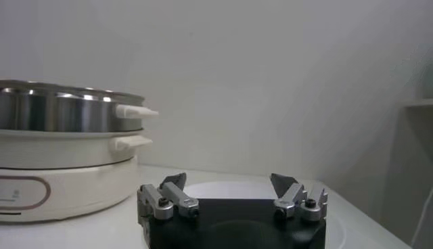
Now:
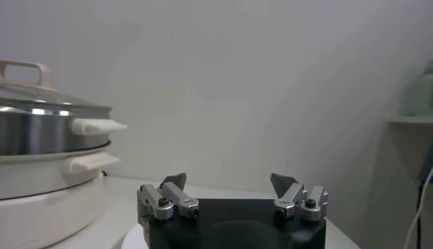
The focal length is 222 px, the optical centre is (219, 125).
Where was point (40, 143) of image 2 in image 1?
[90, 123]
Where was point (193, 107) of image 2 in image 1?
[212, 99]
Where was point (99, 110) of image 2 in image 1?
[134, 99]
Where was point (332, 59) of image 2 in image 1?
[345, 47]
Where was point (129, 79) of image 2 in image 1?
[153, 75]
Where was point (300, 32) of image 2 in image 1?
[311, 23]
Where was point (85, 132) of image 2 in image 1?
[126, 115]
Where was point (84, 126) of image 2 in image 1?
[125, 110]
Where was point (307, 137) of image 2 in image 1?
[322, 124]
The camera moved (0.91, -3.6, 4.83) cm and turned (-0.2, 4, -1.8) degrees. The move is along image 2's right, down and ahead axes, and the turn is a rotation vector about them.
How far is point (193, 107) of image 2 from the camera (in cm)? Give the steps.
Same point in image 1: (212, 99)
Lens distortion: small
With the camera's turn undone = (212, 99) rotated by (0.2, -4, 1.8) degrees = (197, 98)
Disparity in y = 98 - 107 = -9 px, too small to triangulate
Depth: about 69.7 cm
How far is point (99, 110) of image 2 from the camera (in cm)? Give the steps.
Same point in image 1: (134, 99)
Lens distortion: small
With the camera's turn undone = (134, 99) rotated by (0.2, -4, 1.8) degrees = (117, 94)
Disparity in x = 117 - 99 = 18 px
Pixels from centre = 117 - 219 = -102 px
Depth = (focal length * move right - pixels from centre * move ahead) / disparity = (222 * 0.91 - (-102) * 4.83) / 18 = (202.02 - (-492.66)) / 18 = 694.68 / 18 = 38.6 cm
